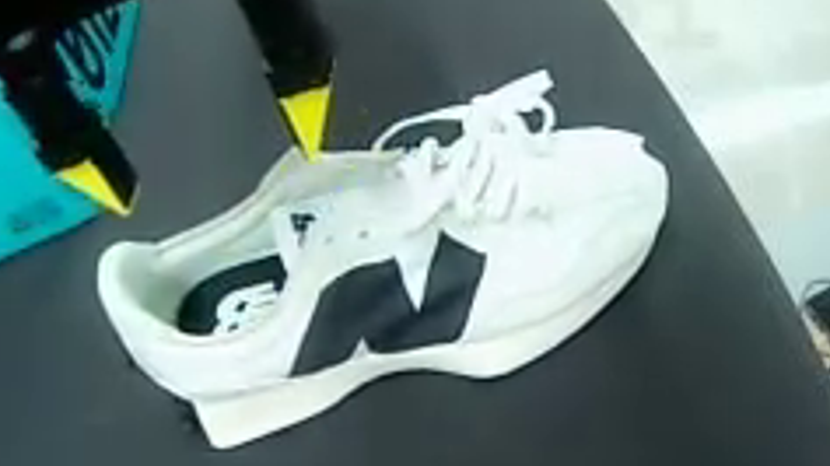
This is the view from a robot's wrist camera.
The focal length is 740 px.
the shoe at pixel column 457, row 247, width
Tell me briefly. 11.1 cm, roughly.
